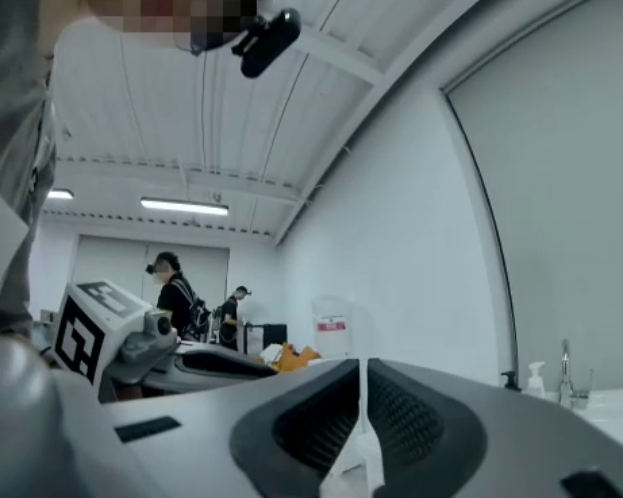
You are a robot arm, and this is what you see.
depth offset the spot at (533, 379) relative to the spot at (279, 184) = -8.0ft
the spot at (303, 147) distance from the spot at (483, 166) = 5.8ft
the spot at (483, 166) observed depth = 2.5ft
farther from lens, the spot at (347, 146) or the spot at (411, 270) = The spot at (347, 146)
